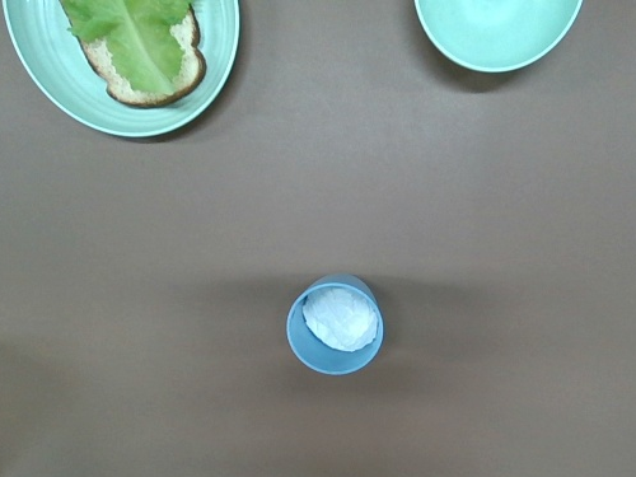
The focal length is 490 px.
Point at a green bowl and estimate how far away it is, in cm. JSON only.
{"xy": [482, 34], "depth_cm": 42.4}
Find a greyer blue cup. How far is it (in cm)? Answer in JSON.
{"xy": [313, 352], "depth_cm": 43.6}
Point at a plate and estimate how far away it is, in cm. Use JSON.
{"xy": [50, 54], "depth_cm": 43.4}
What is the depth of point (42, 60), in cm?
43.3
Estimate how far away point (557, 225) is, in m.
0.481
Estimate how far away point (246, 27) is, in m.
0.439
